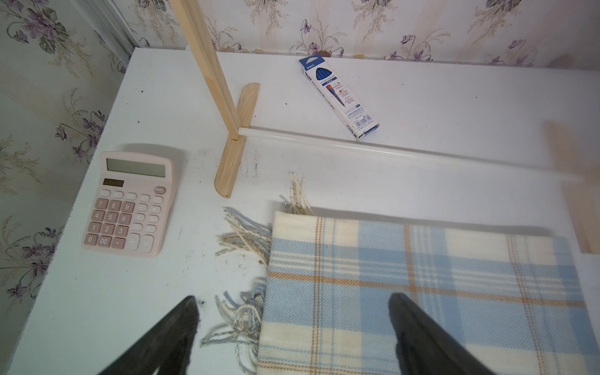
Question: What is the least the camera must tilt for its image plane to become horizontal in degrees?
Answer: 20

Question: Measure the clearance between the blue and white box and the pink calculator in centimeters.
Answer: 28.9

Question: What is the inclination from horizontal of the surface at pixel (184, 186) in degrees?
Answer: 0

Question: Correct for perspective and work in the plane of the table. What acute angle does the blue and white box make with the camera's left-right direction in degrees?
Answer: 57

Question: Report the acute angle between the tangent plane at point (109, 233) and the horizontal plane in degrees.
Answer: 10

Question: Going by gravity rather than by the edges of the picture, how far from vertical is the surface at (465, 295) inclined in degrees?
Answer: 90

